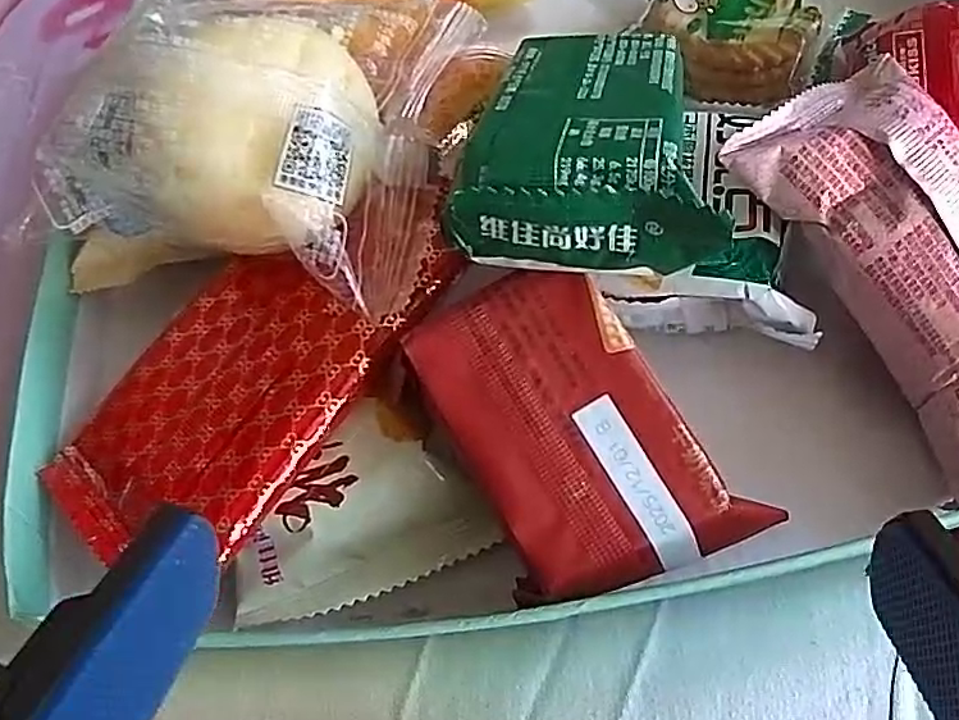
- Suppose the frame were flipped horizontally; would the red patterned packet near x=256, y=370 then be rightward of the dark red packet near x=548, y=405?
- Yes.
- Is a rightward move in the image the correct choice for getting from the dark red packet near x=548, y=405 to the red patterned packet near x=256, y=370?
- No.
